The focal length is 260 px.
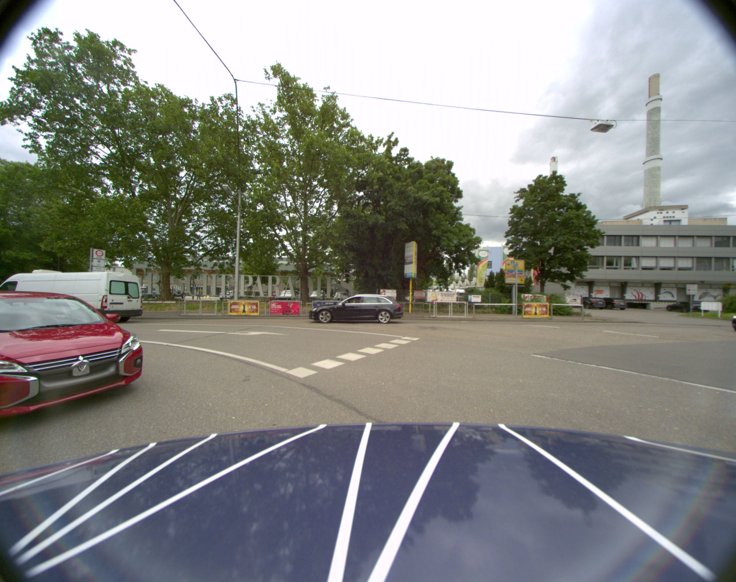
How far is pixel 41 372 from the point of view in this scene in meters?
2.94

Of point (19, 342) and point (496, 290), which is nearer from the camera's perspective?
point (19, 342)

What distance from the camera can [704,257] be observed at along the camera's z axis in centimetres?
3824

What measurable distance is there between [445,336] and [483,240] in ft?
39.0

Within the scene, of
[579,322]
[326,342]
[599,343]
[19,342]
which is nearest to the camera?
[19,342]

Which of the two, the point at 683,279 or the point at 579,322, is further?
the point at 683,279

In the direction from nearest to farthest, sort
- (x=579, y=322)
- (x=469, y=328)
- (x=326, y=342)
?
(x=326, y=342), (x=469, y=328), (x=579, y=322)

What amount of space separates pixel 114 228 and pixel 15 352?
2045 cm

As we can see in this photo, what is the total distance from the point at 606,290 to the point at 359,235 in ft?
149

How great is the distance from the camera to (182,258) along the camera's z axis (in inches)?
1008

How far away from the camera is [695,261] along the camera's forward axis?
38.0 metres

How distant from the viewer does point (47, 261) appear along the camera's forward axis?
74.4 feet

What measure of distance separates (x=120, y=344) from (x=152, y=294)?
25936mm

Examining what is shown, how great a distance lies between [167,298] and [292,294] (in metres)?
10.7

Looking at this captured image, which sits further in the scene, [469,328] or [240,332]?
[469,328]

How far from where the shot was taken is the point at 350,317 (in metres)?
12.3

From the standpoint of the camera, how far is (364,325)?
12.6m

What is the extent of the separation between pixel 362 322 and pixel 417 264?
8299mm

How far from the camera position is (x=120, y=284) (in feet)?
40.7

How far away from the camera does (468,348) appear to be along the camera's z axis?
752cm

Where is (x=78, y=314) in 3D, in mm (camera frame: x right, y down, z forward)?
(-4695, 332, 4173)

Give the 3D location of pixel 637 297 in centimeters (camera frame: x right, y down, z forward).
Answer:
(4259, 57, 4114)

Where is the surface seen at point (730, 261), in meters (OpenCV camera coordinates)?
(52.87, -4.72, 37.83)
